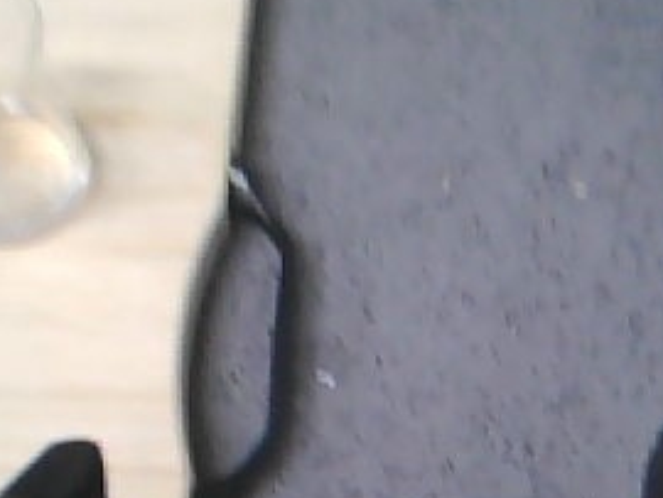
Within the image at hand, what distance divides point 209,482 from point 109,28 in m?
0.14

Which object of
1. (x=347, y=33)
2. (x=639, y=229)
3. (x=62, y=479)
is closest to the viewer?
(x=62, y=479)

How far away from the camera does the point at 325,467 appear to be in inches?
12.33

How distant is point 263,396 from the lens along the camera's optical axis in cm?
32.3

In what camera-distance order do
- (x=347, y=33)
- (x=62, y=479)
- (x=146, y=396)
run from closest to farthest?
(x=62, y=479)
(x=146, y=396)
(x=347, y=33)

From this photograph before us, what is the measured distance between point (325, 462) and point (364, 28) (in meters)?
0.15

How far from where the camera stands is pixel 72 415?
0.997 feet

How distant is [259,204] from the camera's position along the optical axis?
0.34 metres

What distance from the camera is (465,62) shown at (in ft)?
1.24

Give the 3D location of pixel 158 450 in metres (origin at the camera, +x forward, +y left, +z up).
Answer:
(0.298, 0.042, -0.049)

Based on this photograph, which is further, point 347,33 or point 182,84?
point 347,33

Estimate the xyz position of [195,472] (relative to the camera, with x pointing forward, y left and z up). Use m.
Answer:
(0.306, 0.034, -0.056)

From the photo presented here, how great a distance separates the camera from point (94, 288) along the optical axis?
0.32 meters

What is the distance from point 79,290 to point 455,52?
14.2 cm

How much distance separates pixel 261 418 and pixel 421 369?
0.146 ft

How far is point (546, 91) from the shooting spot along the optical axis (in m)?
0.37

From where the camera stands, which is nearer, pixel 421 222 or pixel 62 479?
pixel 62 479

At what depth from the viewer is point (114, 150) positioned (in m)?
0.34

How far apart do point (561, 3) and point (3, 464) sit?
0.22 metres

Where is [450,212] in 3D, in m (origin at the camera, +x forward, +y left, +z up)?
(0.350, -0.035, 0.011)

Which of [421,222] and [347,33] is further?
[347,33]

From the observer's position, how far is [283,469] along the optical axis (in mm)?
314

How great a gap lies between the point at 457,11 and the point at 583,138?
6.3 cm
